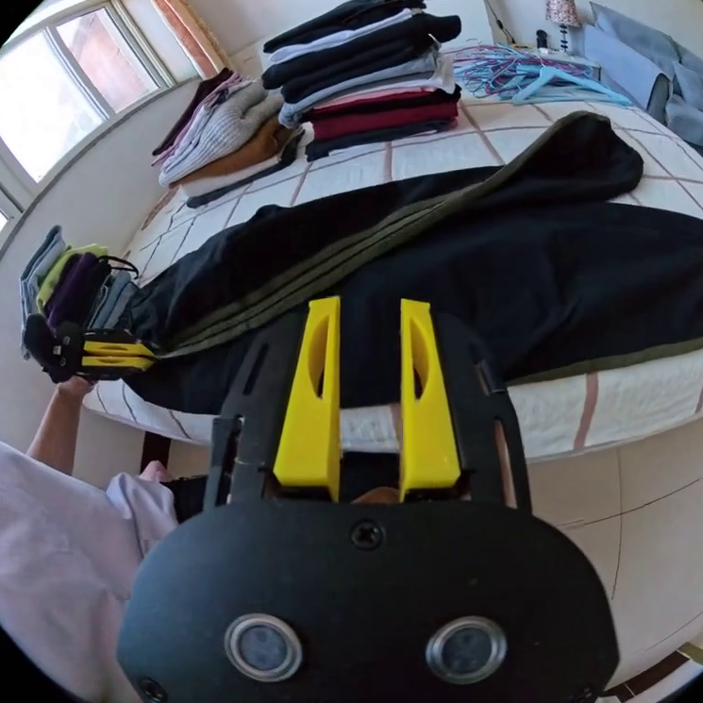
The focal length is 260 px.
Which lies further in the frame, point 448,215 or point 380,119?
point 380,119

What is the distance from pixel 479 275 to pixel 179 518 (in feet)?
1.605

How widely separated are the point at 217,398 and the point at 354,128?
1.825 feet

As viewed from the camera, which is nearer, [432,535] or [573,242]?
[432,535]

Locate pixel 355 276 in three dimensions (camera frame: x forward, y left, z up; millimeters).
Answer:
(284, -3, 82)

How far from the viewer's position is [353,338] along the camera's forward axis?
258 mm

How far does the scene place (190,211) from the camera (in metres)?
0.673

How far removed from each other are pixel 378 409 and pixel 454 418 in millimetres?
181

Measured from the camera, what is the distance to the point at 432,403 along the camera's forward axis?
7.5 centimetres

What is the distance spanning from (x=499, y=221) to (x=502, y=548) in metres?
0.308

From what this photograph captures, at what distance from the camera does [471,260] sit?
237 mm

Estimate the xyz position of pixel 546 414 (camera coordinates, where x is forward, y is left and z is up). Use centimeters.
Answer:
(19.8, -17.9, -6.1)

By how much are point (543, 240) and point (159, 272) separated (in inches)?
31.03

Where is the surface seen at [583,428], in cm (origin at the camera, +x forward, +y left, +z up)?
(19.2, -22.8, -8.1)

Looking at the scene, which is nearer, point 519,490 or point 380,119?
point 519,490

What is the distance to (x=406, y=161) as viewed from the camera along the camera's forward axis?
0.382 m

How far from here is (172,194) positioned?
36.62 inches

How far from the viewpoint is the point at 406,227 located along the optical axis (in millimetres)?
273

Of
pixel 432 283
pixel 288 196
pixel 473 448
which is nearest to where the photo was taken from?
pixel 473 448

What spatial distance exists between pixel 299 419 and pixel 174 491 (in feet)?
1.351

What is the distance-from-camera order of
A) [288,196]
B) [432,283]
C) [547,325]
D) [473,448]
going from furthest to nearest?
[288,196] > [432,283] > [547,325] > [473,448]

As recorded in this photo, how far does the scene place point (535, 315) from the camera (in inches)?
7.80

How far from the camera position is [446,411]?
0.238 ft
